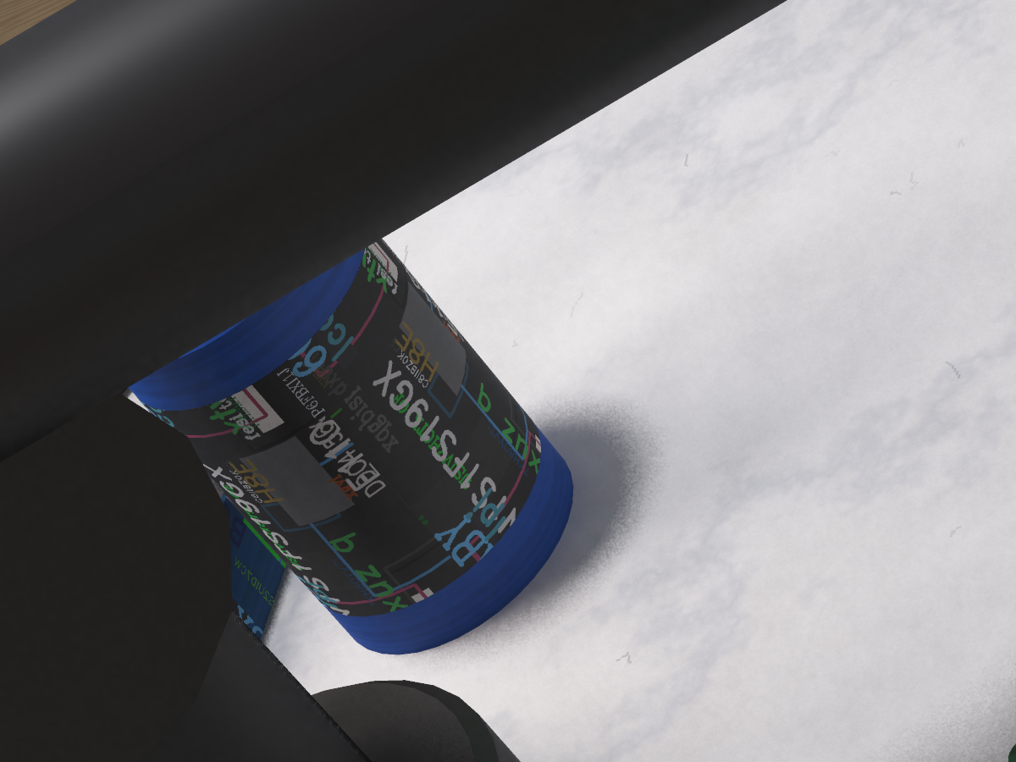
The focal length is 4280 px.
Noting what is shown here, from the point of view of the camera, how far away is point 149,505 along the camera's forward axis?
0.853 m

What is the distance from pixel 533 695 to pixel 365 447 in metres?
0.070

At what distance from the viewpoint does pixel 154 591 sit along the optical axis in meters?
0.859

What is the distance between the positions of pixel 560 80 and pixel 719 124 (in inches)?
13.22

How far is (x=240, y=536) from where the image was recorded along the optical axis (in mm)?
1083

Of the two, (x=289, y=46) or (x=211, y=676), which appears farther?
(x=211, y=676)

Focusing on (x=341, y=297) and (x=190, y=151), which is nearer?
(x=190, y=151)

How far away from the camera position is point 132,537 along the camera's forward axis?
85.3cm

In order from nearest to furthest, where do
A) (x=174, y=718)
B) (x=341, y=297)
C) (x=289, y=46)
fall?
(x=289, y=46)
(x=174, y=718)
(x=341, y=297)

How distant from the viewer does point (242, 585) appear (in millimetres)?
1079

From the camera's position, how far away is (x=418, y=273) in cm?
115.9

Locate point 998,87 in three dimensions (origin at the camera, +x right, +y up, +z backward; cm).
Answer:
(12.2, 7.3, -106.4)

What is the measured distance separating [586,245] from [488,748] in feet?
0.708

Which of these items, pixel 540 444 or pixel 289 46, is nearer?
pixel 289 46

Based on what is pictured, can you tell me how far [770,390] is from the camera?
3.382 feet

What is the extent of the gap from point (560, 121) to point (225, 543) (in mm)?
121

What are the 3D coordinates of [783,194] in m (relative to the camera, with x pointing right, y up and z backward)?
(0.070, 0.047, -1.086)

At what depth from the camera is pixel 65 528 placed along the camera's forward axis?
0.845 metres

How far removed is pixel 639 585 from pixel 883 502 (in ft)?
0.216

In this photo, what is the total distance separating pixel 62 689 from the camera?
854 millimetres

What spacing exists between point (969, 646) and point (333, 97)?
223 mm

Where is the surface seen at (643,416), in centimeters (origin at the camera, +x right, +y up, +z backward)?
(3.3, -0.9, -105.4)

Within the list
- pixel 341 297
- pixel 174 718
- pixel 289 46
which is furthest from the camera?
pixel 341 297
